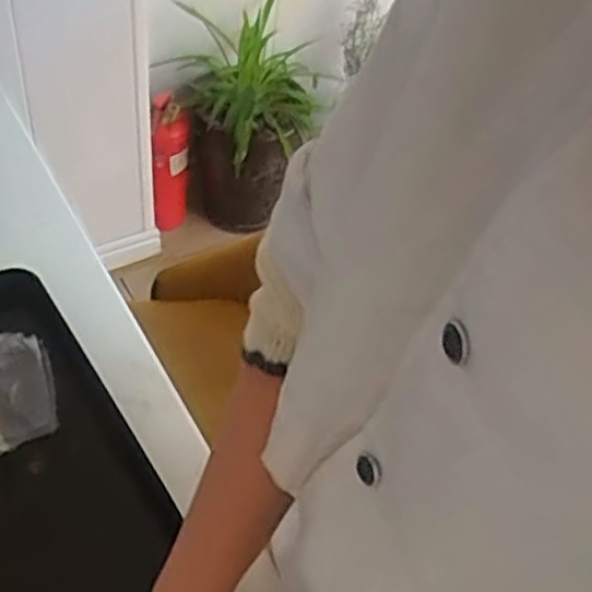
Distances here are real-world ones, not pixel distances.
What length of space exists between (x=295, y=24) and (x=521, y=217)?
1.563m

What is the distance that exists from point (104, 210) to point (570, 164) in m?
1.536

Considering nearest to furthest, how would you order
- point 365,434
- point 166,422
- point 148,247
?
point 365,434, point 166,422, point 148,247

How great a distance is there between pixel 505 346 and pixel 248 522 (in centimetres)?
23.2

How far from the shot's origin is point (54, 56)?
1329mm

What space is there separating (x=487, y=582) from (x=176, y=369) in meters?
0.865

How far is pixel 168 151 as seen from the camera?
1.724 m

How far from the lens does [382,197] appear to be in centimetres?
28.6

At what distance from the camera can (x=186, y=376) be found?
43.80 inches

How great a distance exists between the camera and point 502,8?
0.239 m

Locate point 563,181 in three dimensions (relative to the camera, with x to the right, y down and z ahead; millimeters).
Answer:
(72, -31, 227)

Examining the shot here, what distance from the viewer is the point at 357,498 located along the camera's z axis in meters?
0.357

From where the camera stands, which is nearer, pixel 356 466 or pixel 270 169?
pixel 356 466

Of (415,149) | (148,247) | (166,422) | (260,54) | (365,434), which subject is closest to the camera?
(415,149)

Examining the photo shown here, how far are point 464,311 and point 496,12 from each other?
89 mm

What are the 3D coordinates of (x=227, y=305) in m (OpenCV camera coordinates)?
(-0.100, 0.014, 1.188)

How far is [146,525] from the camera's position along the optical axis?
2.137 feet

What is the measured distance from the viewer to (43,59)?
4.309 ft

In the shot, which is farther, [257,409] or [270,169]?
[270,169]

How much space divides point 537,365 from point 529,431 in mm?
22

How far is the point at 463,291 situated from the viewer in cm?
25.8

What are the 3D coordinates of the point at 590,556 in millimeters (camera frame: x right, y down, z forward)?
(85, 75, 242)

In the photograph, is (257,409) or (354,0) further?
(354,0)
